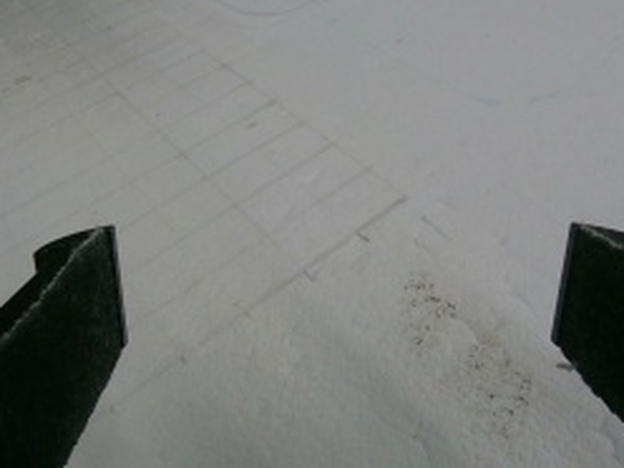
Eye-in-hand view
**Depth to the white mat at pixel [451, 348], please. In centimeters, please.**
16.1

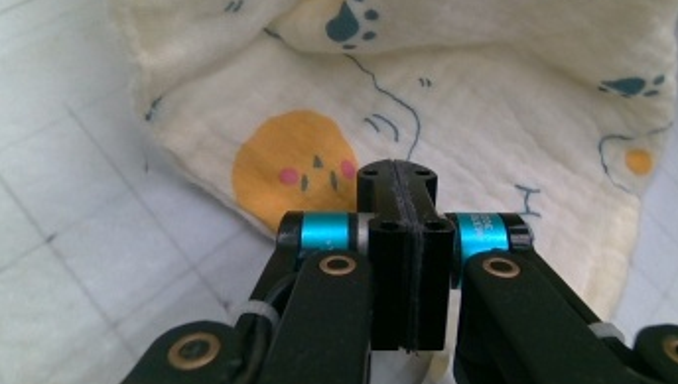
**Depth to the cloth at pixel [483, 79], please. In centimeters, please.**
11.7

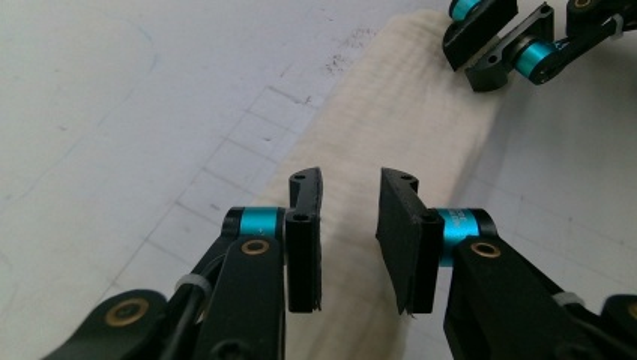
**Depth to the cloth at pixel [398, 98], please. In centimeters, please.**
15.7

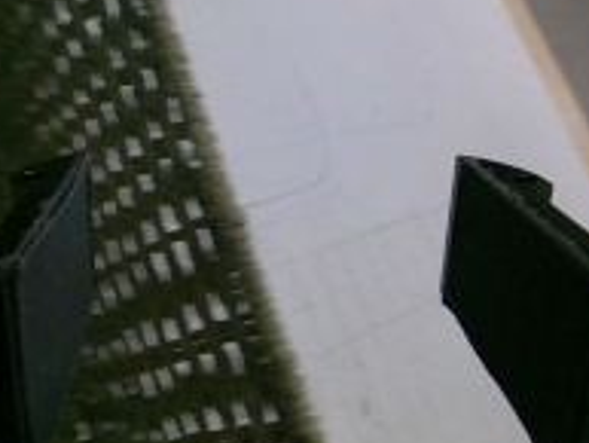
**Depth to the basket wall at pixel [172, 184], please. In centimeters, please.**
17.2

